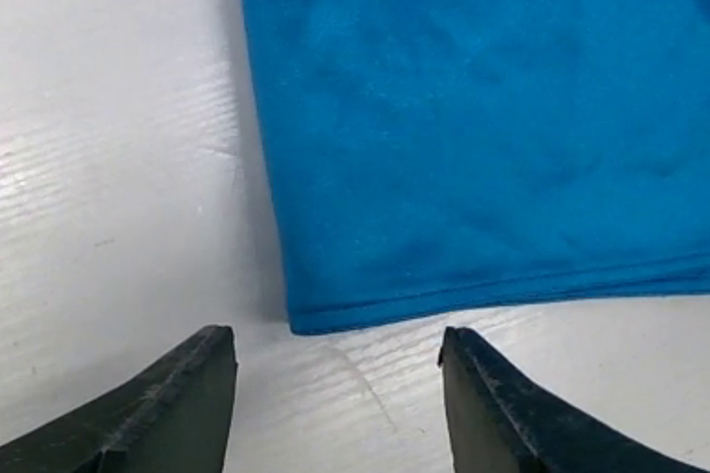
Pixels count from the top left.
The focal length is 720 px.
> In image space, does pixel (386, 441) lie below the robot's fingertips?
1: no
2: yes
2
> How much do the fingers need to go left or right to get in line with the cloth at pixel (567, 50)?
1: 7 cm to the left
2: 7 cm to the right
2
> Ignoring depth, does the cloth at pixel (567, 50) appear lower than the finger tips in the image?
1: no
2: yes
1
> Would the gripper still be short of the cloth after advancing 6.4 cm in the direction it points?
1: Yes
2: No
1
